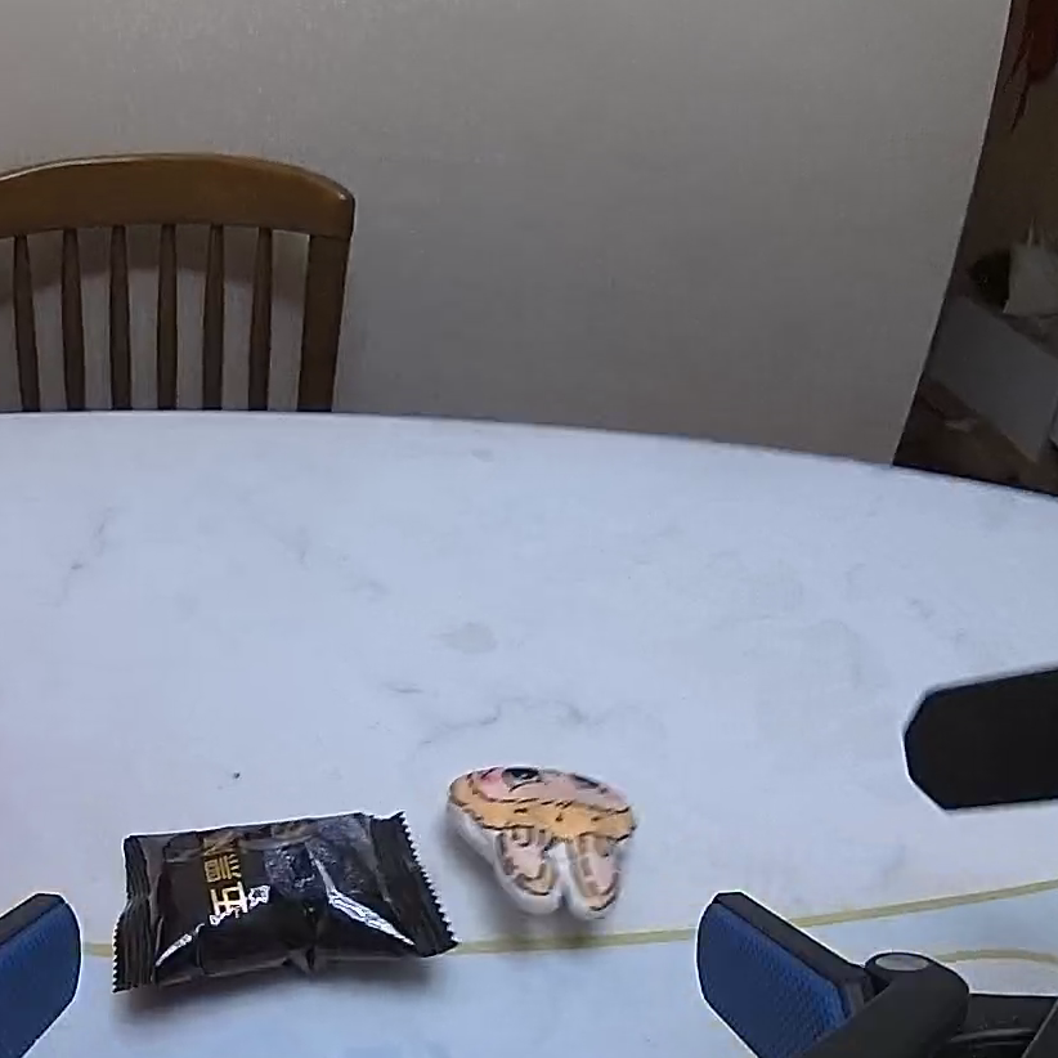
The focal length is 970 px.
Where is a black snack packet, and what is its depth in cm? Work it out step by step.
Position in the image: (296, 892)
Endpoints: (122, 914), (425, 878)
Apparent span = √((425 − 122)² + (914 − 878)²) = 305 px
Physical span ≈ 7.8 cm
Depth = focal length × physical span / apparent span = 970 × 7.8 / 305 = 24.8 cm
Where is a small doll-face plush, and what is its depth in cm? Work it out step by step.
Position in the image: (554, 828)
Endpoints: (461, 833), (621, 848)
Apparent span = √((621 − 461)² + (848 − 833)²) = 161 px
Physical span ≈ 4.3 cm
Depth = focal length × physical span / apparent span = 970 × 4.3 / 161 = 25.9 cm
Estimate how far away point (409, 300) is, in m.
1.087
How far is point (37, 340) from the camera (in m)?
1.003
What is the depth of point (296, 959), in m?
0.227
